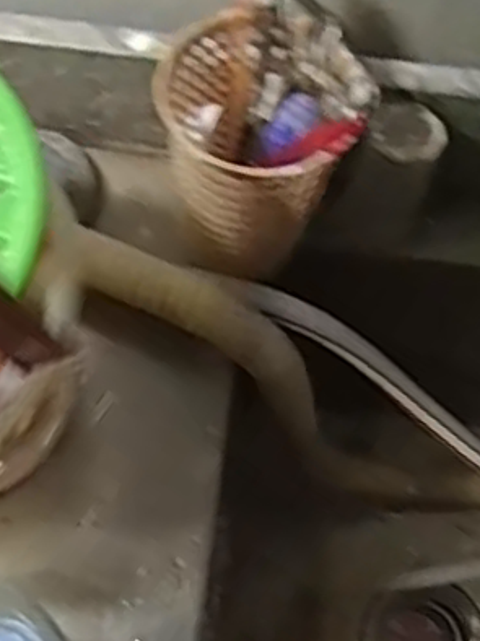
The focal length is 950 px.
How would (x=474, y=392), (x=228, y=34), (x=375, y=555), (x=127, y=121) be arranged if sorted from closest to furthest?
1. (x=228, y=34)
2. (x=127, y=121)
3. (x=375, y=555)
4. (x=474, y=392)

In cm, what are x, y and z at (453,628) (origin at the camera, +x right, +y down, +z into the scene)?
(18.7, 27.1, 83.0)

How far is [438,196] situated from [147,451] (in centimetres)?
25.0

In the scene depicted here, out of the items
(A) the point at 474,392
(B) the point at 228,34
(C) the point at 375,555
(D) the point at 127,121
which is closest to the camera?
(B) the point at 228,34

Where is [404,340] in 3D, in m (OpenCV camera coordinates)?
(0.165, 0.021, 0.966)

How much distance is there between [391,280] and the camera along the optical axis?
955 mm

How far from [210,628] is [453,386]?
344mm

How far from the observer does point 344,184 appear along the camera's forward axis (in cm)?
59.1

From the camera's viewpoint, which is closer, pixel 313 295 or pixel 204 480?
pixel 204 480

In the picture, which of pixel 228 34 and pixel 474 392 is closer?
pixel 228 34

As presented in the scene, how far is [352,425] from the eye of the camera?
2.808 ft

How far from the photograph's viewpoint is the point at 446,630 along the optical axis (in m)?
0.834

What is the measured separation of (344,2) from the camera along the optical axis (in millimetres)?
537

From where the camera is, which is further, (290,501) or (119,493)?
(290,501)

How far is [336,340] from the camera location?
57.8 centimetres

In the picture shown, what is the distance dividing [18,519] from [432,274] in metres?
0.539

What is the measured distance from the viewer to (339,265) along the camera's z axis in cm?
96.3

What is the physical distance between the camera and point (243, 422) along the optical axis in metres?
0.857

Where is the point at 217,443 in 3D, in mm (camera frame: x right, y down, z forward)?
(-13, 72, 554)

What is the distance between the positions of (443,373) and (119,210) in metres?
0.461

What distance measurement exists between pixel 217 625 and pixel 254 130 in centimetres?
45.7

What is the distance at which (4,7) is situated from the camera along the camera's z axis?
0.543 metres

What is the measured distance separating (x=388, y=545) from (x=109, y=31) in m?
0.491
